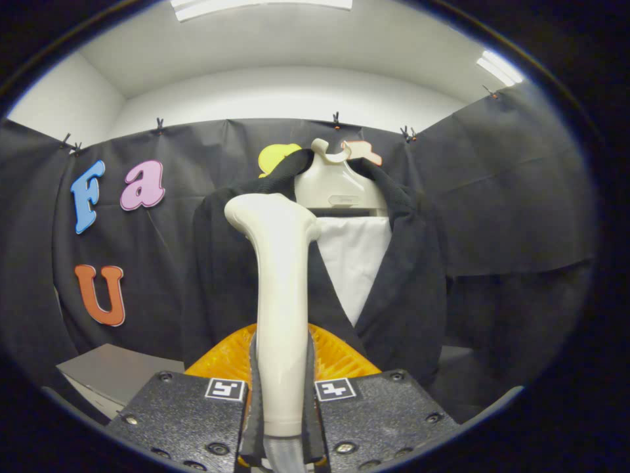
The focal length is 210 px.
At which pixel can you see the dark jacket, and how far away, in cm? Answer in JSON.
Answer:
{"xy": [411, 276], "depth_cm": 25.0}

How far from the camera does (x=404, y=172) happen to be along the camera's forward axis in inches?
37.34

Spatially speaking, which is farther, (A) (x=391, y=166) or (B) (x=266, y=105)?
(A) (x=391, y=166)

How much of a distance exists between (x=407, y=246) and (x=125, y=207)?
2.731 ft

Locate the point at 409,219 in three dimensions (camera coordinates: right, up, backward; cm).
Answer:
(12.7, 2.7, -26.3)

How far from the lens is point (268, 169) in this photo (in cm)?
71.6

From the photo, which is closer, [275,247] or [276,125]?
[275,247]

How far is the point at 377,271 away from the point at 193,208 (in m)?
0.614

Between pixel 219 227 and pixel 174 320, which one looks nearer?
pixel 219 227

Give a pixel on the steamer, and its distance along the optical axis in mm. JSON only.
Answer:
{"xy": [279, 295], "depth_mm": 117}

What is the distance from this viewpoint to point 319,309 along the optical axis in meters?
0.211

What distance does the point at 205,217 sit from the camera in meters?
0.239

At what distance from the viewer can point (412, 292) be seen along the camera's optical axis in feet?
0.814

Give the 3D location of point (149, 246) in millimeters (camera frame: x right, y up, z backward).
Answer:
(-537, -37, -535)

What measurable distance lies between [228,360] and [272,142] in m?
0.837

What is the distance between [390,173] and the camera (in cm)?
91.6

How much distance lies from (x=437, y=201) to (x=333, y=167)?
0.708 meters

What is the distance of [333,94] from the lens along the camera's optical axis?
2.940 feet

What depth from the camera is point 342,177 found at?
11.79 inches
